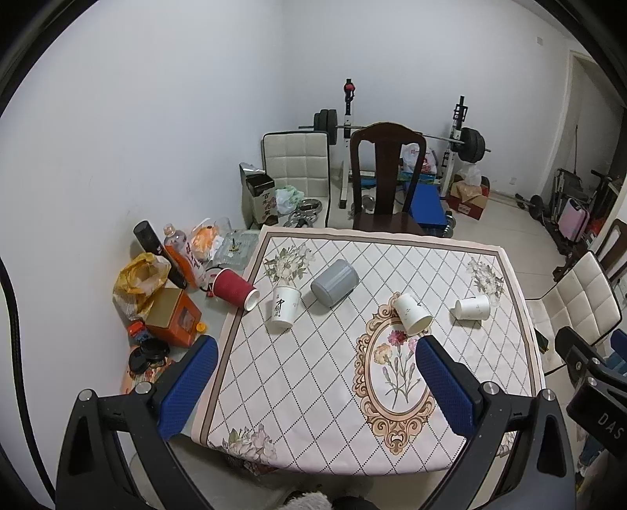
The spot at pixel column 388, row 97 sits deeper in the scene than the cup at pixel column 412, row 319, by 118.3 cm.
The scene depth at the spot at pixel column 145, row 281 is 51.8 cm.
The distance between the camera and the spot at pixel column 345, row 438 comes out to 41.1 cm.
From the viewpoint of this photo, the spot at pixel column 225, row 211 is 106.3 cm away.
